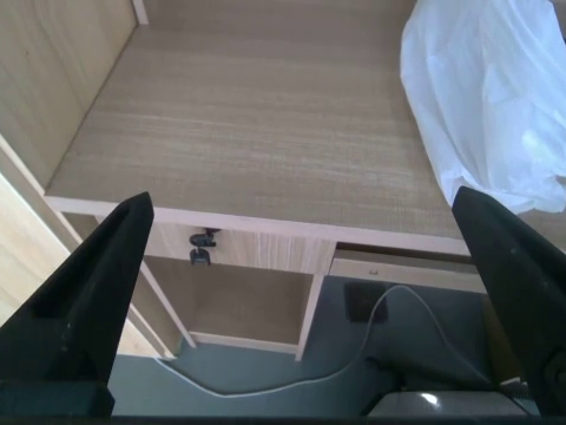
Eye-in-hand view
Q1. the depth at pixel column 18, row 48? Roughly is fine.
A1. Approx. 331 mm

Q2. how much deeper in the frame is pixel column 481, row 348 than pixel column 124, row 100
Roughly is fine.
A2. Approx. 523 mm

Q3. what is distance of pixel column 190, row 400 to the camera
Roughly is fine.
A3. Approx. 899 mm

